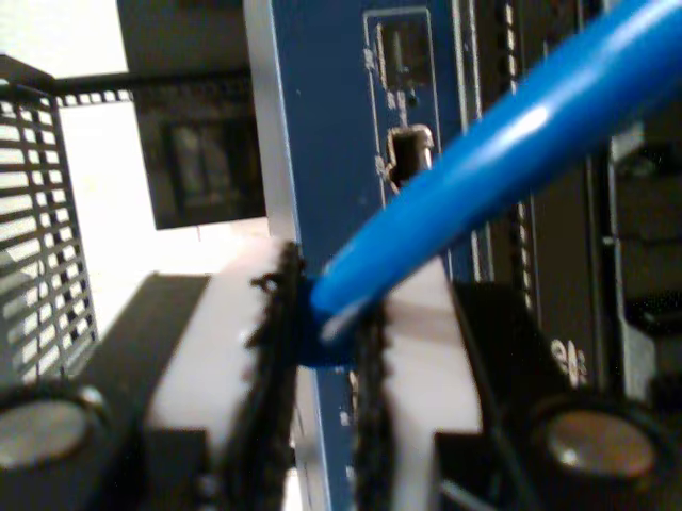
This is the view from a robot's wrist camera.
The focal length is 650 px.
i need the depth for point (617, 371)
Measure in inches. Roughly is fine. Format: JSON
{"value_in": 7}
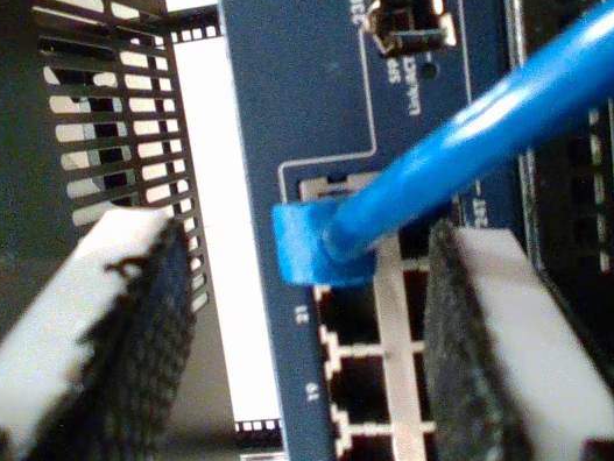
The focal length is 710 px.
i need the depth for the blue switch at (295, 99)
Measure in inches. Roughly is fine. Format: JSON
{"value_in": 5}
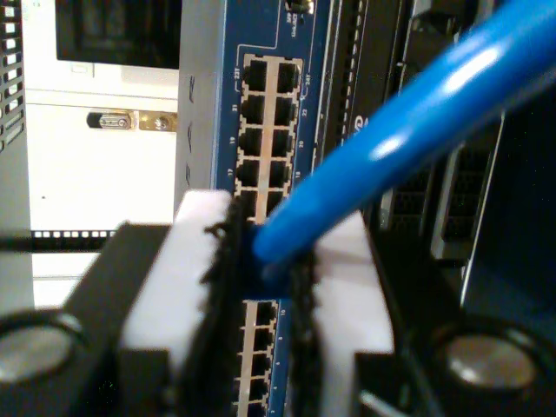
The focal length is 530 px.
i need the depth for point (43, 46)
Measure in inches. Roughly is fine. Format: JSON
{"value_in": 85}
